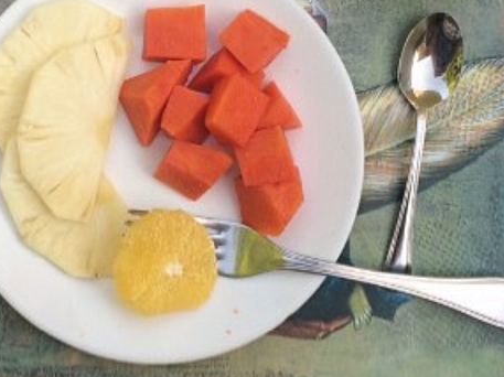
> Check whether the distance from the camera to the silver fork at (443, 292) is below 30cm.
No
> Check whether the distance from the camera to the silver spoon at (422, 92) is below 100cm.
Yes
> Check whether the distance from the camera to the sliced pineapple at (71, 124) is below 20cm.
No
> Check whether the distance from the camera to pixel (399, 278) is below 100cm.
Yes
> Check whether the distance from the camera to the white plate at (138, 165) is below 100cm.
Yes
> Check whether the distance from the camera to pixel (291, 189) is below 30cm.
No
